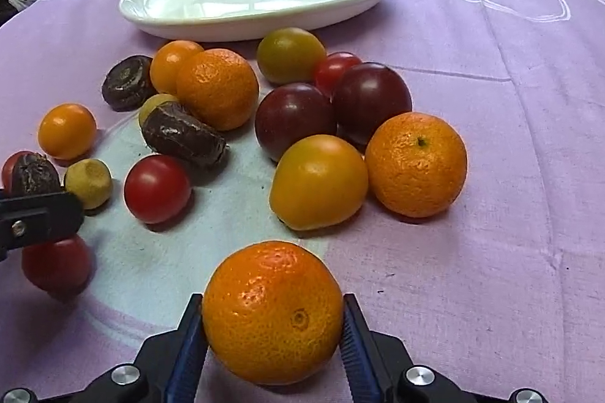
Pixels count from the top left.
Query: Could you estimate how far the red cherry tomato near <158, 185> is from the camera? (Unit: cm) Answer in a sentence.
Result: The distance from the camera to the red cherry tomato near <158, 185> is 15.5 cm.
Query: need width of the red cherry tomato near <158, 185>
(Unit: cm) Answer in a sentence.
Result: The red cherry tomato near <158, 185> measures 3.0 cm across.
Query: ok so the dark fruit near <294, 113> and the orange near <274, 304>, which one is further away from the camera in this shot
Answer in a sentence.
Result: Between the dark fruit near <294, 113> and the orange near <274, 304>, the one lying at greater depth is the dark fruit.
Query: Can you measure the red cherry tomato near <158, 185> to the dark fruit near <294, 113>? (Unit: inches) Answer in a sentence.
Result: The red cherry tomato near <158, 185> and the dark fruit near <294, 113> sit about 2.6 in from each other.
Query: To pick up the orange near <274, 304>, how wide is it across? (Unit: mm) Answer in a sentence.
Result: The estimated width of the orange near <274, 304> is 40 mm.
